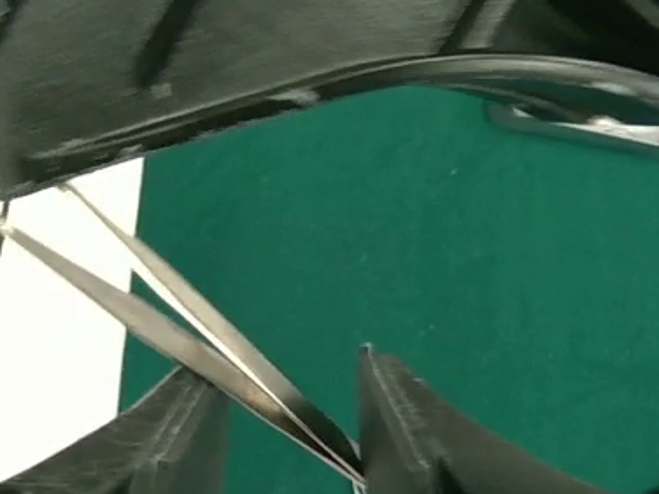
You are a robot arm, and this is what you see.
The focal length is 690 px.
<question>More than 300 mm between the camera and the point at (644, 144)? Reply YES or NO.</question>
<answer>YES</answer>
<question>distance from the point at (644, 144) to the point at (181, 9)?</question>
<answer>roughly 569 mm</answer>
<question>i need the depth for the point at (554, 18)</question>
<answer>roughly 109 mm</answer>
